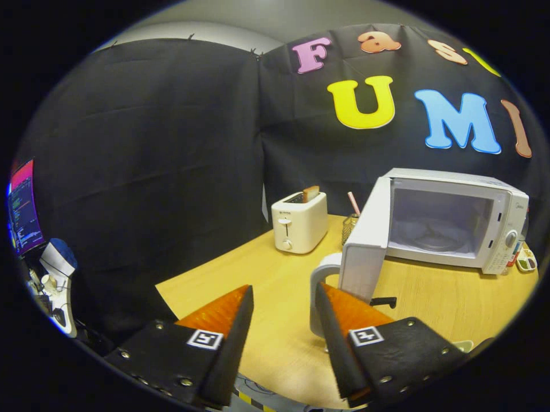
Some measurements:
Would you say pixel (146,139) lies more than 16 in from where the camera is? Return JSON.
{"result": true}
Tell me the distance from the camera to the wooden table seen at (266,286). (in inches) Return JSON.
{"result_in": 16.4}
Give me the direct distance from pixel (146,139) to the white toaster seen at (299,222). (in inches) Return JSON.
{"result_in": 27.3}
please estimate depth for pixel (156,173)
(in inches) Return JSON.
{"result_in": 25.3}
